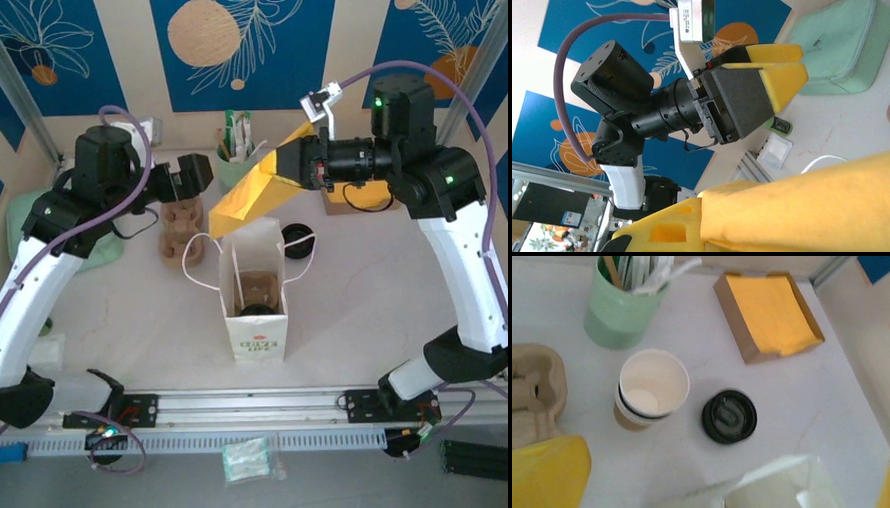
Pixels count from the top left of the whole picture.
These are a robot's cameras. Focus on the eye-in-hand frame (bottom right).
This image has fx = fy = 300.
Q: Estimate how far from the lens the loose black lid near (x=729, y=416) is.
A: About 52.0 centimetres from the camera.
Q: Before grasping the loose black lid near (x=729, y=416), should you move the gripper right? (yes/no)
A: no
